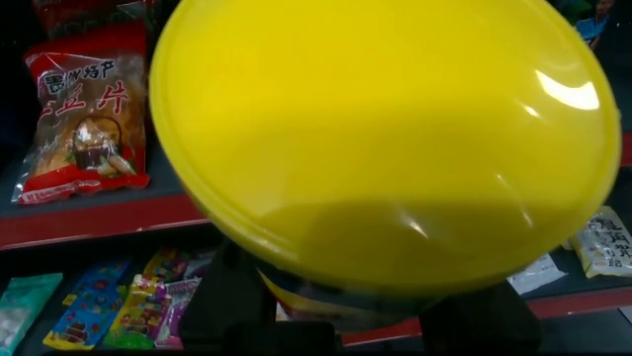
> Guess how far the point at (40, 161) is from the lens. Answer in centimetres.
43.5 centimetres
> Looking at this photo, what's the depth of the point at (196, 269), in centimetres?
79.8 centimetres
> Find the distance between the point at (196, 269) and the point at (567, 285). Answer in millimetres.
835 millimetres
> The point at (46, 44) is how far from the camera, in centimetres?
48.7 centimetres
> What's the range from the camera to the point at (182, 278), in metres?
0.779 metres
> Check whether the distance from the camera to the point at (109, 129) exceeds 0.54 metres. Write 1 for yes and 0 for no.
0
